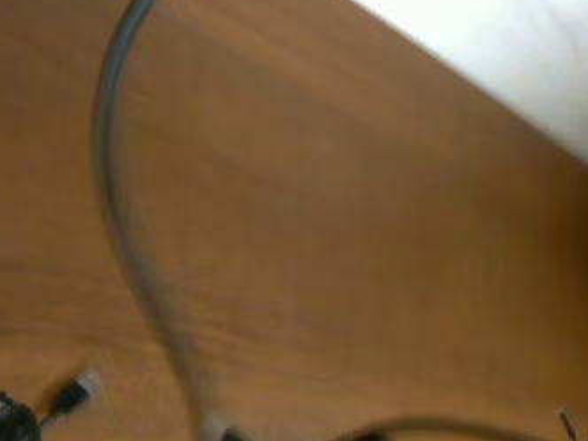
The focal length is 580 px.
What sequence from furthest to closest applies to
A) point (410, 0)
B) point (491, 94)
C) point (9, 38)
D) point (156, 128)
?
1. point (491, 94)
2. point (410, 0)
3. point (156, 128)
4. point (9, 38)

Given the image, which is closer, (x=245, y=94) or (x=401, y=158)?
(x=245, y=94)

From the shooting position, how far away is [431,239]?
59.9 centimetres

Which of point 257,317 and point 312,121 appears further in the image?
point 312,121

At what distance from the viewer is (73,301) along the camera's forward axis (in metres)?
0.36

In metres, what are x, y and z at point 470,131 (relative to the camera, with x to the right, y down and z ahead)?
(0.221, -0.111, 0.712)

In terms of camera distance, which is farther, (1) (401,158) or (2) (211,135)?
(1) (401,158)

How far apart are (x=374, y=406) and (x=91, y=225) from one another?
27.4 cm

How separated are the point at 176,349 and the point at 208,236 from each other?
0.09 meters

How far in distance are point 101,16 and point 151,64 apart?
47 millimetres

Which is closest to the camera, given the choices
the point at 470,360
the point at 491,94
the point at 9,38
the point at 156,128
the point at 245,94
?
the point at 9,38

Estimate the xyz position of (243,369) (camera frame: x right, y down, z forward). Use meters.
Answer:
(-0.036, 0.108, 0.418)

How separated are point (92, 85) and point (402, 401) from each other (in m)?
0.36

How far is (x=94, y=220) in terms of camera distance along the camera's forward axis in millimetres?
384

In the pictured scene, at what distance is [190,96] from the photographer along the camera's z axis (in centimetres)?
46.3

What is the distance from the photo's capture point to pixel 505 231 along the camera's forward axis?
2.281 feet

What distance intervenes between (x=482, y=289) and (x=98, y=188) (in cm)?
42.8

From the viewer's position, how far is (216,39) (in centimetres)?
49.9

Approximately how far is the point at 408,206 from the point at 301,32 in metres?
0.20

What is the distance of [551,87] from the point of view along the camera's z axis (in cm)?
76.2

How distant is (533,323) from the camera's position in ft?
2.21

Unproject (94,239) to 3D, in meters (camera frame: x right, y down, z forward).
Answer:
(-0.129, 0.013, 0.381)

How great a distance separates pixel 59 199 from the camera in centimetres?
37.5
